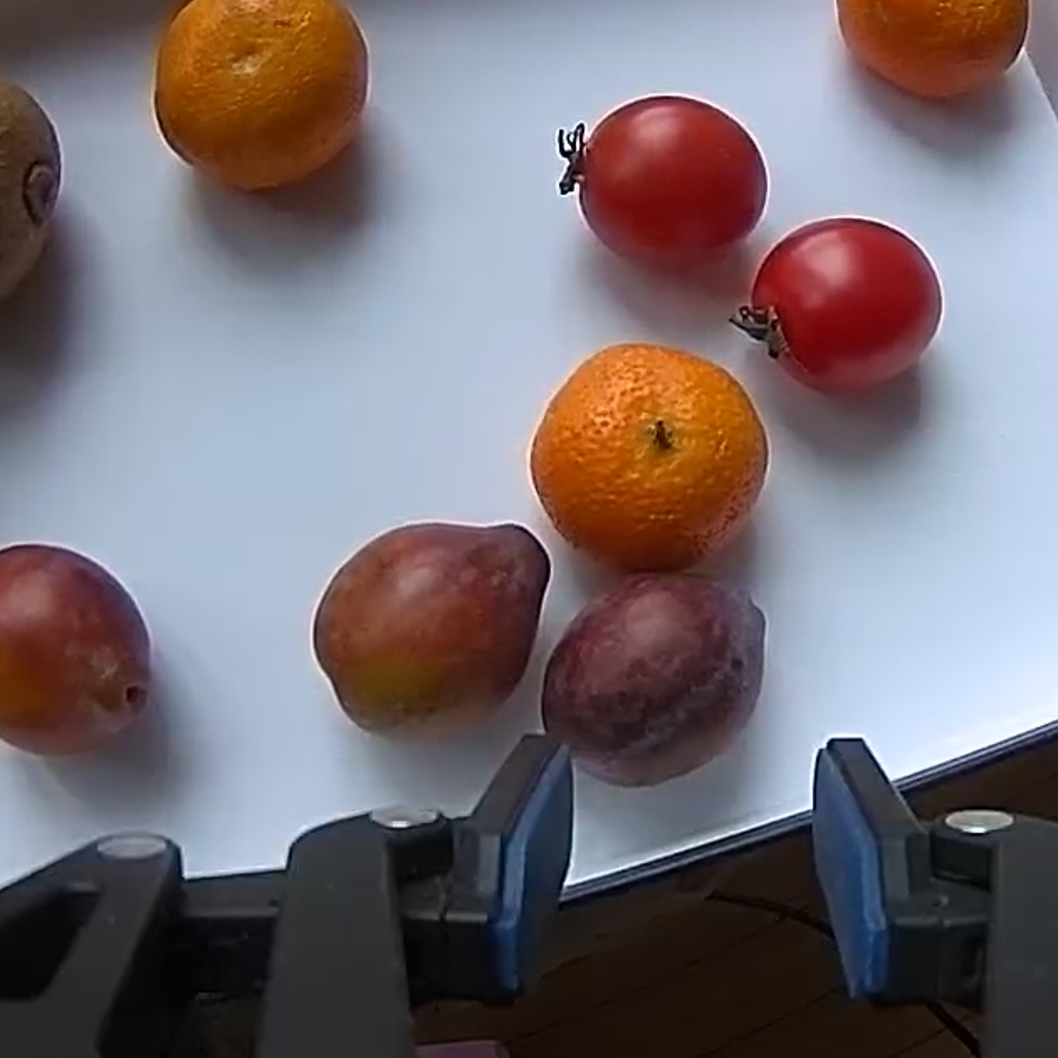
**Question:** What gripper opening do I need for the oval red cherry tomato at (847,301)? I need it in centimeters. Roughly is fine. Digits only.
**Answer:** 3

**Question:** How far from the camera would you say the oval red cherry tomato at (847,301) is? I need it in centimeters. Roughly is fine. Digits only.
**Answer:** 23

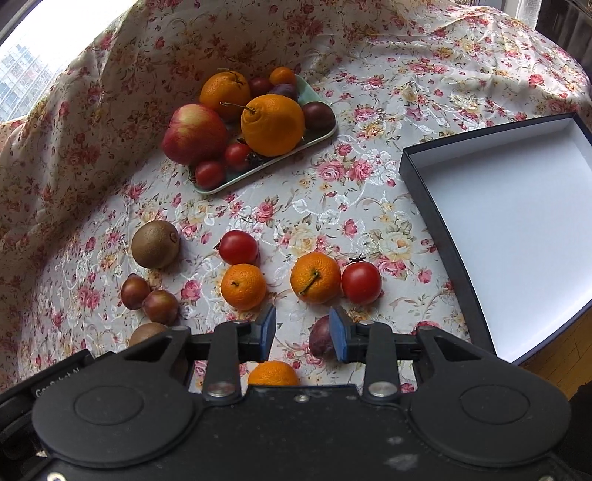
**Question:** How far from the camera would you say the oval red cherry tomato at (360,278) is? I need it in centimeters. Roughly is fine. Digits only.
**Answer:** 21

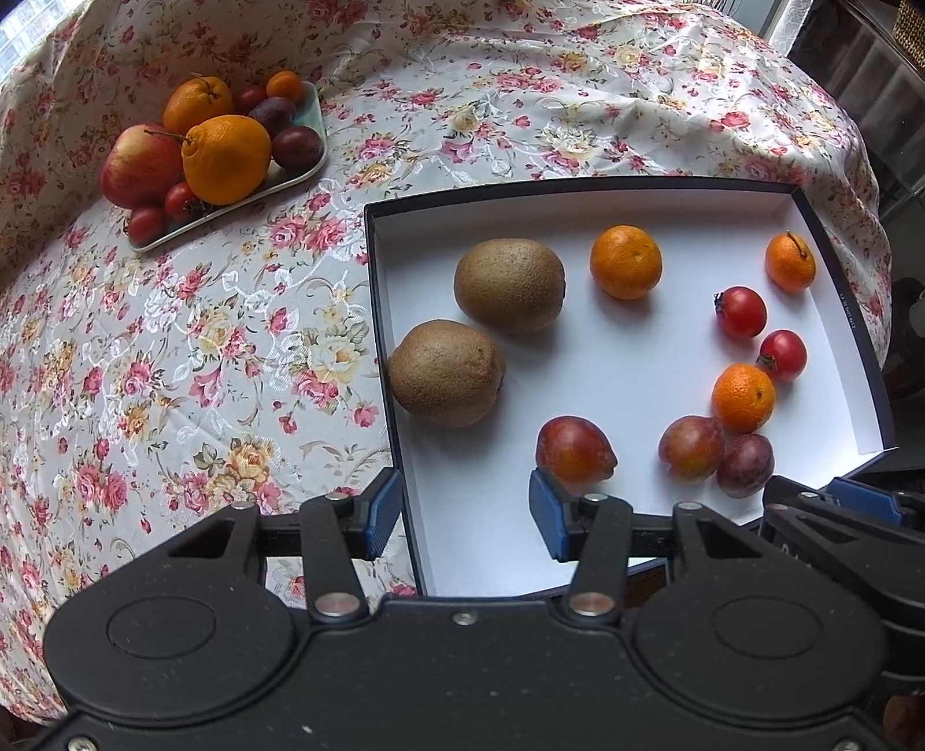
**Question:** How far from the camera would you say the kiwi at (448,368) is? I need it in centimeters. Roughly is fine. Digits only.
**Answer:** 18

